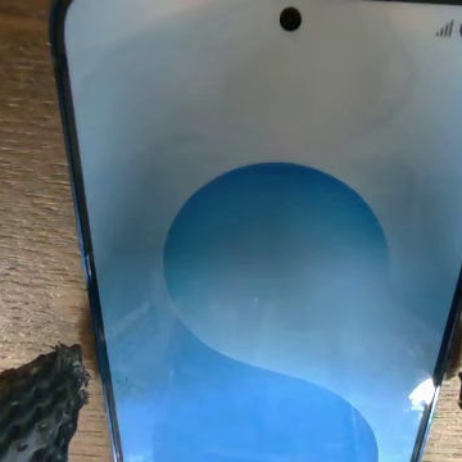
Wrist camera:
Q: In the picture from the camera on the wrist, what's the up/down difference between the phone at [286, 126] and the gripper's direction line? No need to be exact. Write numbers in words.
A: up fifty-seven millimetres
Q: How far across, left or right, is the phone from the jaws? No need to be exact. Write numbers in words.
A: right two millimetres
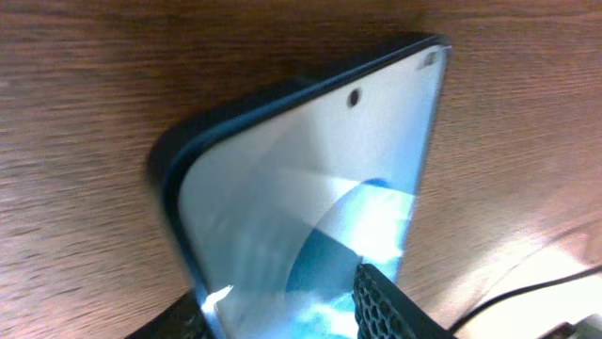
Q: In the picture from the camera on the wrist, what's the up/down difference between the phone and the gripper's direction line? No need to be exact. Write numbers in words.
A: up forty millimetres
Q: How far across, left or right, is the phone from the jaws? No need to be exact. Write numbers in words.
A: left three millimetres
